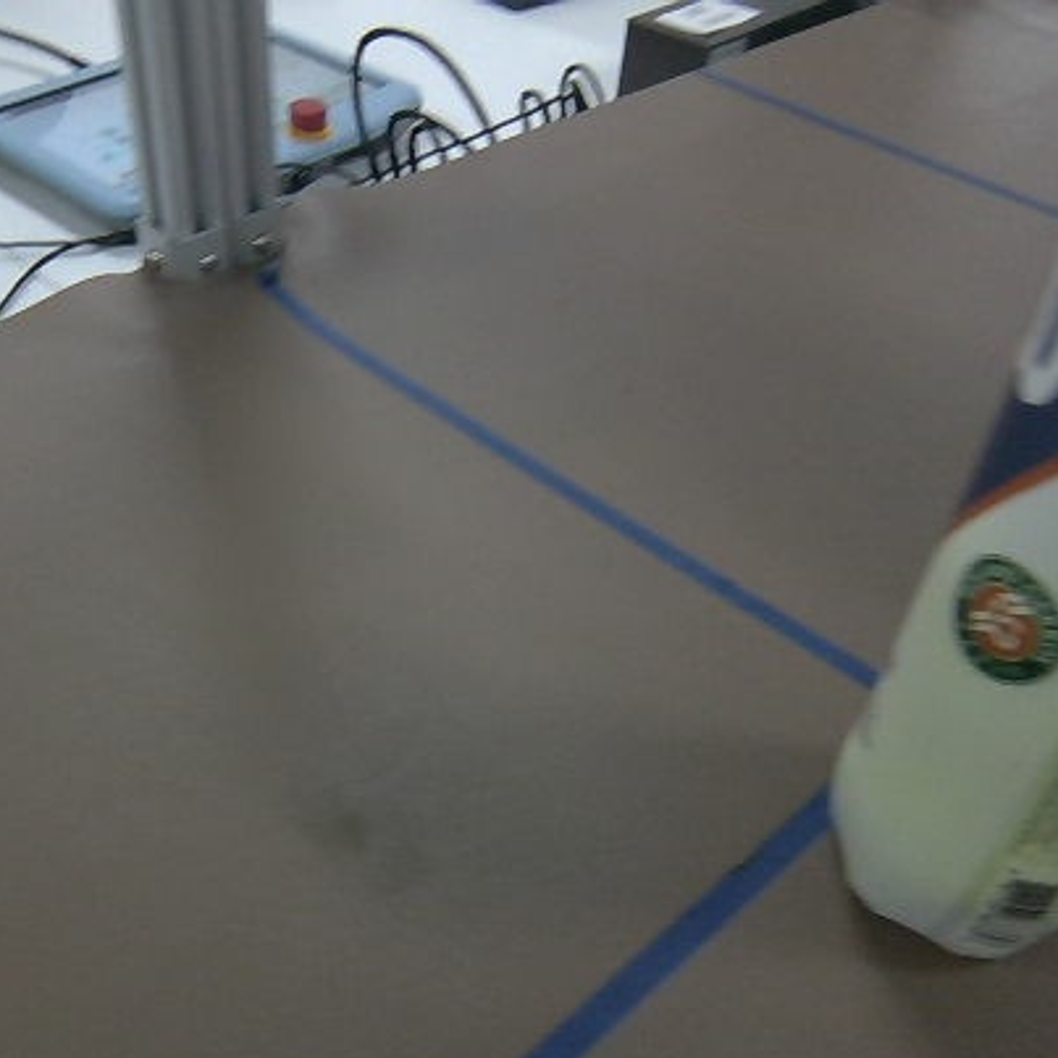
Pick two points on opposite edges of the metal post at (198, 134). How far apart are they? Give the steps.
Physical span ≈ 5.9 cm
Edge pixels: (139, 139), (269, 130)
Apparent span = √((269 − 139)² + (139 − 130)²) = 130 px
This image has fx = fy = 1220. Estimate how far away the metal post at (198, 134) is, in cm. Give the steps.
Depth = focal length × physical span ÷ apparent span = 1220 × 5.9 ÷ 130 = 55.4 cm
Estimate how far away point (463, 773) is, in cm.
40.6
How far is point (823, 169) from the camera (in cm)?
65.3
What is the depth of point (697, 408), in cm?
52.5
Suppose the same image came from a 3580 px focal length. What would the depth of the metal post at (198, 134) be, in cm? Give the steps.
Depth = focal length × physical span ÷ apparent span = 3580 × 5.9 ÷ 130 = 162.5 cm
